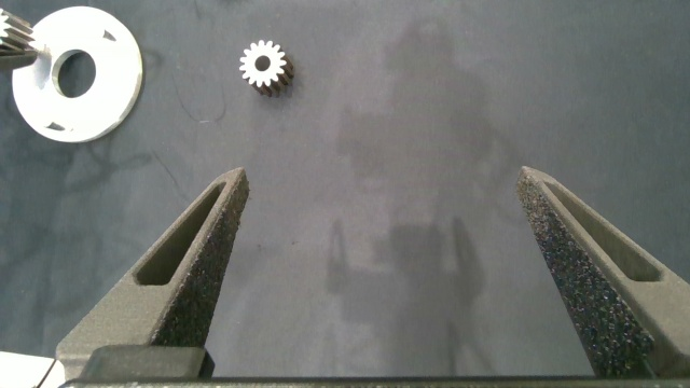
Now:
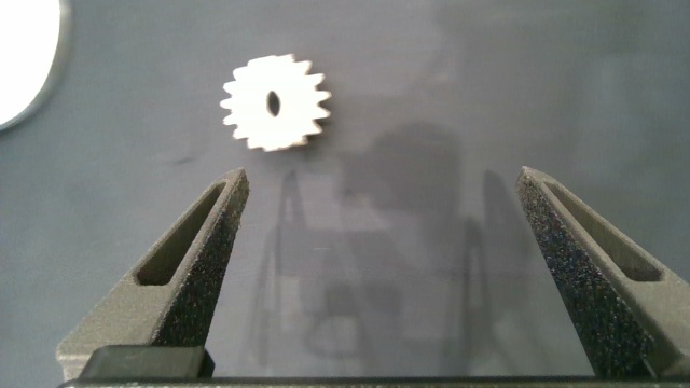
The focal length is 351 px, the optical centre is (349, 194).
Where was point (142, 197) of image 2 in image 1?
[194, 149]
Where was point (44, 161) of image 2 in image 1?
[133, 146]
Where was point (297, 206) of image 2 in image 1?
[284, 126]
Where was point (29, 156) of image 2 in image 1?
[124, 146]
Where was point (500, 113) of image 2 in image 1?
[378, 47]
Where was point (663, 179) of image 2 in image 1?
[469, 55]
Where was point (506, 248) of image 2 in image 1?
[403, 114]
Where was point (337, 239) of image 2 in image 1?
[311, 138]
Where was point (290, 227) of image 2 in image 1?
[283, 140]
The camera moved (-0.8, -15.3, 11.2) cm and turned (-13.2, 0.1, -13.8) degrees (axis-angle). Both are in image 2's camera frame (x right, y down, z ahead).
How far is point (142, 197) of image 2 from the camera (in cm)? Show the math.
Same point in image 1: (194, 149)
Lens distortion: small
Corrected for the turn = (194, 149) rotated by (13.2, -0.1, 13.8) degrees = (209, 24)
Shift in y = 24 - 197 = -173 px
Pixels from centre = 24 - 194 = -170 px
Depth = (focal length · move down - pixels from centre · move ahead) / shift = (351 · (-15.3) - (-170) · 11.2) / (-173) = (-5370.3 - (-1904)) / (-173) = -3466.3 / (-173) = 20.0 cm
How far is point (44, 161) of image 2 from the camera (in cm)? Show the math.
Same point in image 1: (133, 146)
Lens distortion: small
Corrected for the turn = (133, 146) rotated by (13.2, -0.1, 13.8) degrees = (144, 4)
Shift in y = 4 - 161 = -157 px
Pixels from centre = 4 - 194 = -190 px
Depth = (focal length · move down - pixels from centre · move ahead) / shift = (351 · (-15.3) - (-190) · 11.2) / (-157) = (-5370.3 - (-2128)) / (-157) = -3242.3 / (-157) = 20.7 cm
